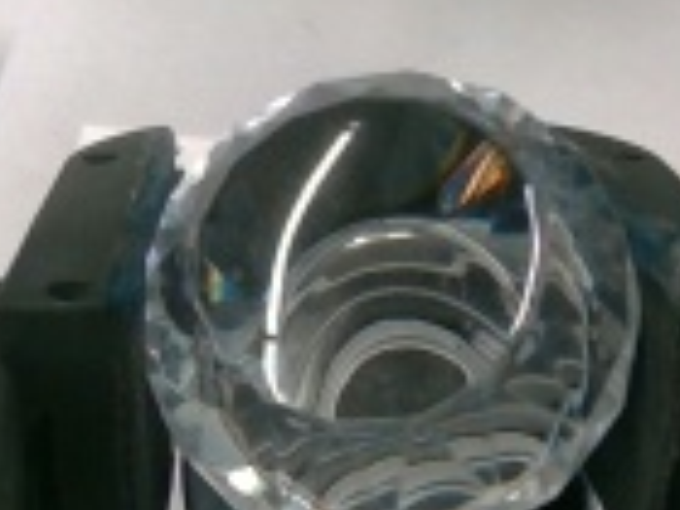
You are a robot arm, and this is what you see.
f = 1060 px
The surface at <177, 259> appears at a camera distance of 9.3 cm.
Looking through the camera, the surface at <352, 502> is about 8.4 cm away.
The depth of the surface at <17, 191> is 18.7 cm.
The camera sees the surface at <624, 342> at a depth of 8.9 cm.
